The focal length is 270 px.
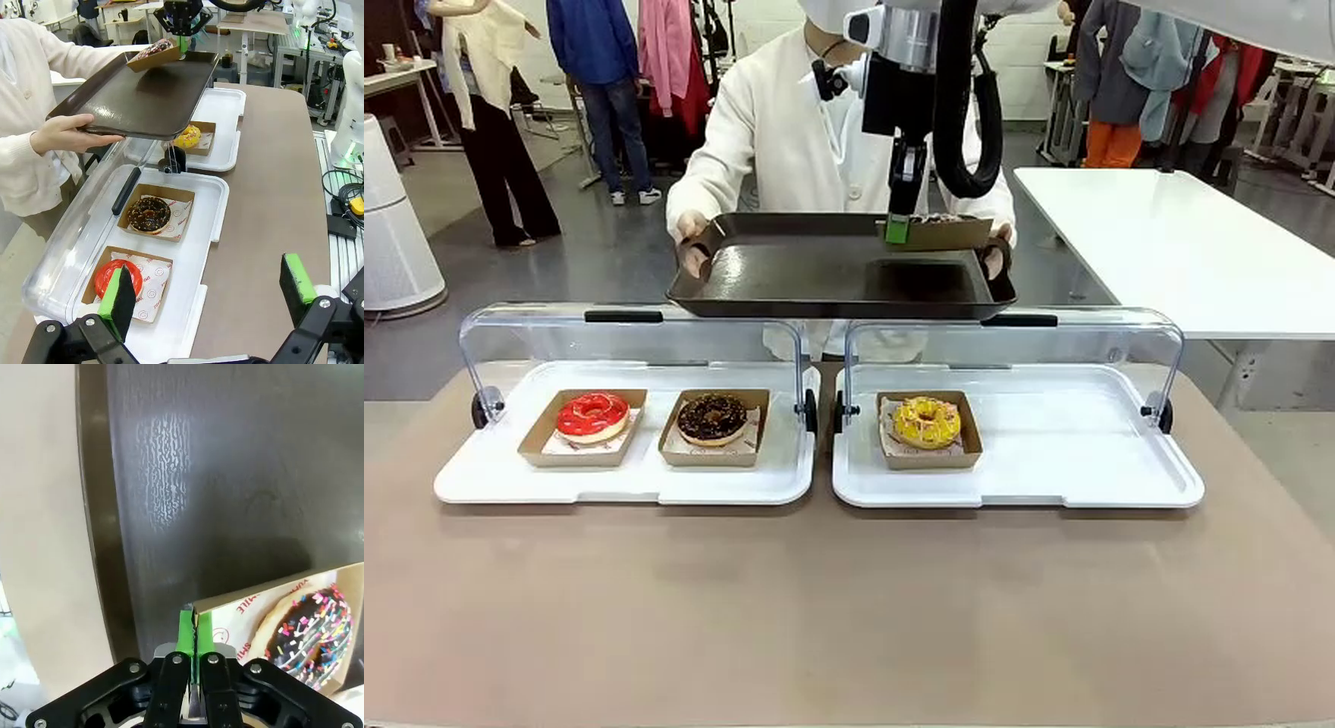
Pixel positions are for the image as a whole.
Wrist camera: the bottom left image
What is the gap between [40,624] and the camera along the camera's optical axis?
1.619 feet

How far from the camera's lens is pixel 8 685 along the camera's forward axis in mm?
595

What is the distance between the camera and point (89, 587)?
0.473 m

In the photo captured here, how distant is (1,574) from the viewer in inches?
18.37

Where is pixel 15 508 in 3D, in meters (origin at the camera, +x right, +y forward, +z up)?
(-0.305, 0.437, 0.070)

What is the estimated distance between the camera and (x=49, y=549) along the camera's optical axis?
0.456 metres

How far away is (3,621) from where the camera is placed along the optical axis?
646mm

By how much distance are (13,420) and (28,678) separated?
0.727 m

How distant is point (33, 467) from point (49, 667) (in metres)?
0.419

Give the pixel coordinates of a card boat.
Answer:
[259,603]

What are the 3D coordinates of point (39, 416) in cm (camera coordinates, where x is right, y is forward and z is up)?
(-25.0, 39.8, 22.7)

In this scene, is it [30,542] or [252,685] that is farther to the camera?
[30,542]

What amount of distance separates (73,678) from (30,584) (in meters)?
0.230

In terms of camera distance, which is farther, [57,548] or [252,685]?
[57,548]

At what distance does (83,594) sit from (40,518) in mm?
158

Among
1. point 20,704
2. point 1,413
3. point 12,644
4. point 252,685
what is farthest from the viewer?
point 20,704

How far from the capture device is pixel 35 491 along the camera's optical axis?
16.95 inches

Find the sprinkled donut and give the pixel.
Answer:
(312, 629)

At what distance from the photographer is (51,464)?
42.0 cm
